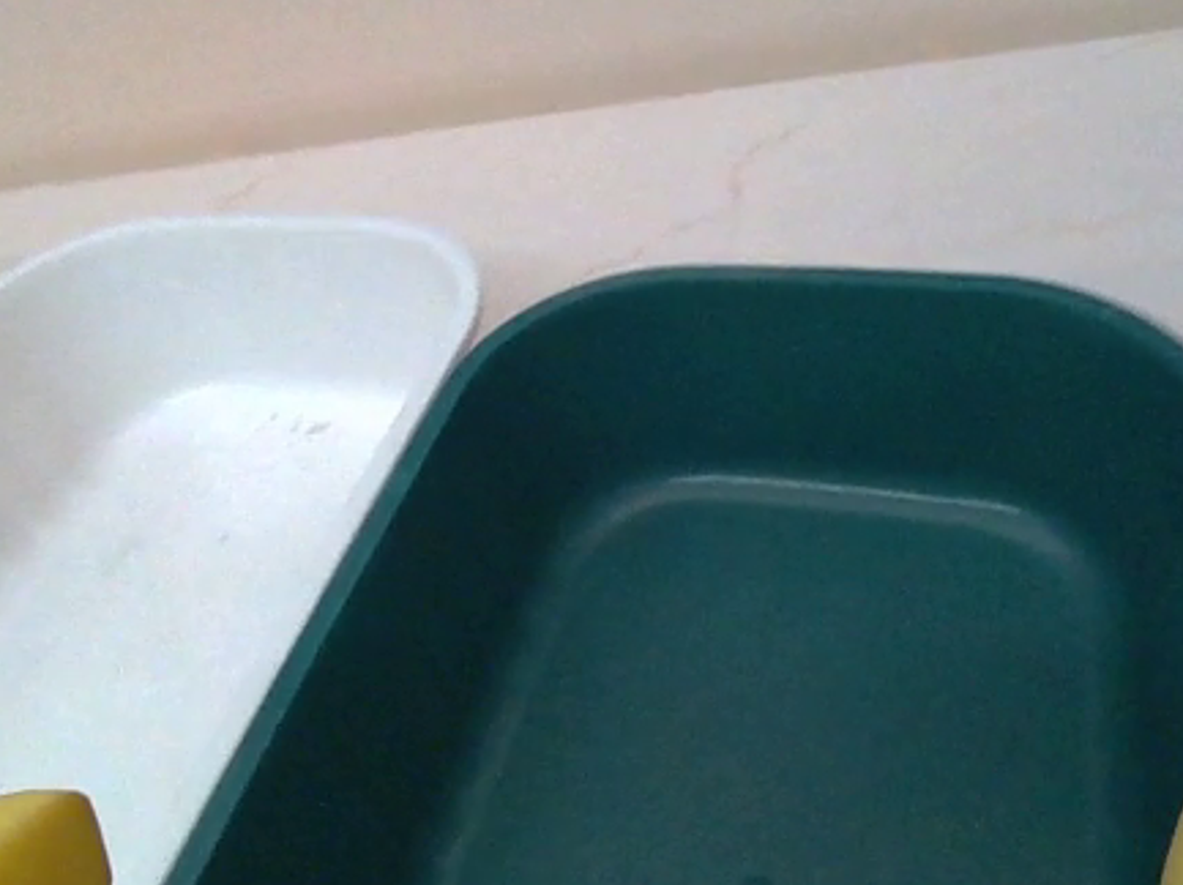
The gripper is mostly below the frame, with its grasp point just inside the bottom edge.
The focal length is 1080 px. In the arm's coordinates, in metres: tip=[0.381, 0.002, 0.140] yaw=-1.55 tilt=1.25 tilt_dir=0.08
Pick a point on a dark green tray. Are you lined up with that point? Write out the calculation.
Dark green tray: at (845, 299)
Spot straight below the gripper: below the image
Offset right in the image: about 0.038 m
Offset up in the image: about 0.161 m
Image right, in the arm's axes = (cos(yaw), sin(yaw)) = (cos(-1.55), sin(-1.55)) = (0.021, -1.000)
Image up, in the arm's axes = (-sin(yaw), cos(yaw)) = (1.000, 0.021)
Move = offset right * image right + offset up * image up = 0.038 * (0.021, -1.000) + 0.161 * (1.000, 0.021) = (0.162, -0.035) m
Target = tip + move = (0.381, 0.002) + (0.162, -0.035) = (0.543, -0.033) m
Length of the move = sqrt(0.162^2 + (-0.035)^2) = 0.166 m
Lined up (within 0.02 m)? 0.166 >= 0.02, so no
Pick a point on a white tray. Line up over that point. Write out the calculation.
White tray: at (162, 468)
Spot straight below the gripper: below the image
Offset right in the image: about -0.171 m
Offset up in the image: about 0.195 m
Image right, in the arm's axes = (cos(yaw), sin(yaw)) = (cos(-1.55), sin(-1.55)) = (0.021, -1.000)
Image up, in the arm's axes = (-sin(yaw), cos(yaw)) = (1.000, 0.021)
Move = offset right * image right + offset up * image up = -0.171 * (0.021, -1.000) + 0.195 * (1.000, 0.021) = (0.191, 0.175) m
Target = tip + move = (0.381, 0.002) + (0.191, 0.175) = (0.572, 0.177) m
Length of the move = sqrt(0.191^2 + 0.175^2) = 0.259 m
Lined up before moving (within 0.02 m)? 0.259 >= 0.02, so no
